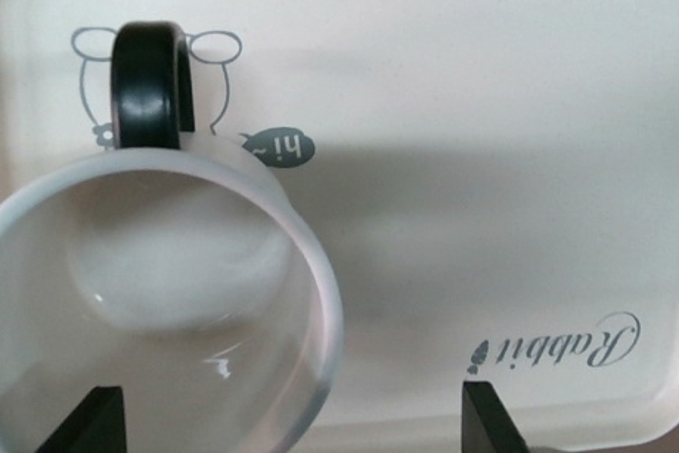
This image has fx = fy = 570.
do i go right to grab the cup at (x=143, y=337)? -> nope
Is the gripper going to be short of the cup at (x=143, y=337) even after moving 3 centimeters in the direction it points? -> yep
